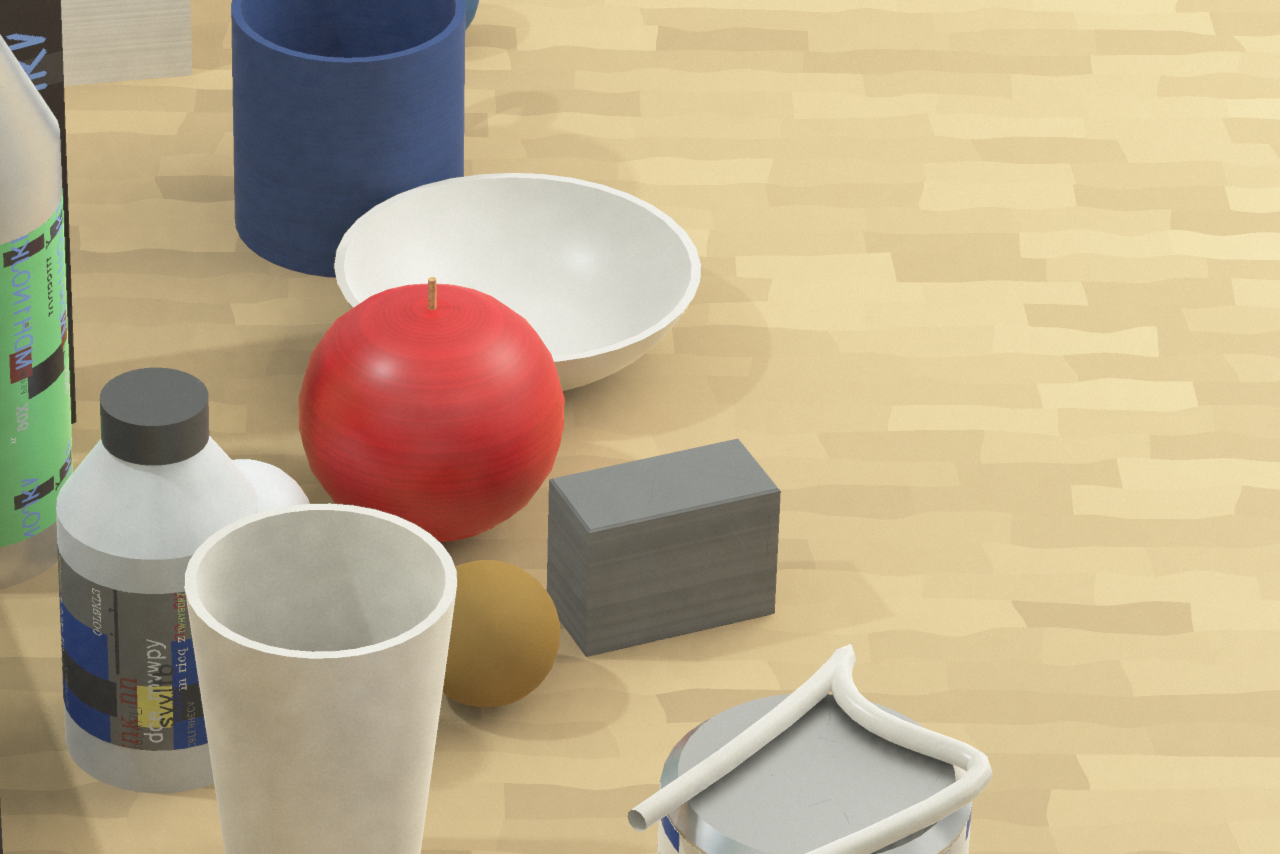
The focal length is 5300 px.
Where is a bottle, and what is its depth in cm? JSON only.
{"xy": [140, 581], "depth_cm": 146.5}
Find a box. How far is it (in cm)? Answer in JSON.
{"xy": [662, 546], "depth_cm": 155.4}
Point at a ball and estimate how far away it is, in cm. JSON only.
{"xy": [499, 635], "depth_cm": 151.6}
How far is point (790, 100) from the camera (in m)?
1.849
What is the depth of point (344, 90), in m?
1.703
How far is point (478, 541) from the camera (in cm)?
161.5
